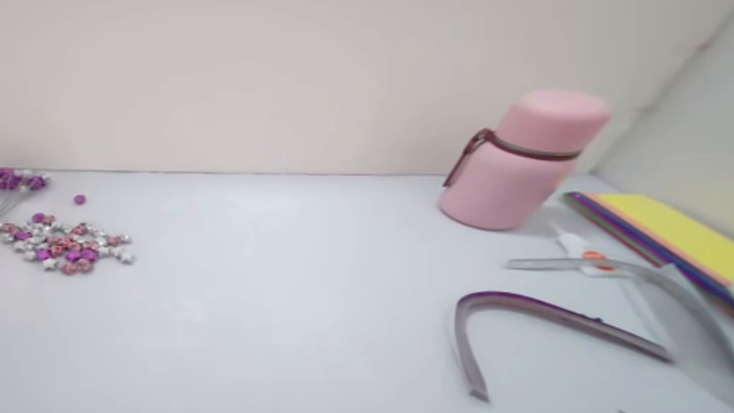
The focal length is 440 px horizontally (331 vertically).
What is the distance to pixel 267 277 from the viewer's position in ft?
1.232

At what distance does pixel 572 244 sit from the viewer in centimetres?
53.9

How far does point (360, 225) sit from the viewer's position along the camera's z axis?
0.478 metres

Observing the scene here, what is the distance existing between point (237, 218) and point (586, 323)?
287mm

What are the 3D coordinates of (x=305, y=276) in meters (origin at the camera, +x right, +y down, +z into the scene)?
(-0.049, 0.079, 0.388)

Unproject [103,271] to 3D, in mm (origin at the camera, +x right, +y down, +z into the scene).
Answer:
(-208, 74, 320)

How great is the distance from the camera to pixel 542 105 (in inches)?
17.99

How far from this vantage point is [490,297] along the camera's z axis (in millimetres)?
416

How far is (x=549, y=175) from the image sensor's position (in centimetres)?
50.5

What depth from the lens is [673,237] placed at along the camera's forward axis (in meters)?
0.650

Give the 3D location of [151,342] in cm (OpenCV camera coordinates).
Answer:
(-14.0, 12.9, 27.8)

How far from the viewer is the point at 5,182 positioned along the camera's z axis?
0.359 metres

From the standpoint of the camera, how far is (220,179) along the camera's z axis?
1.602 feet
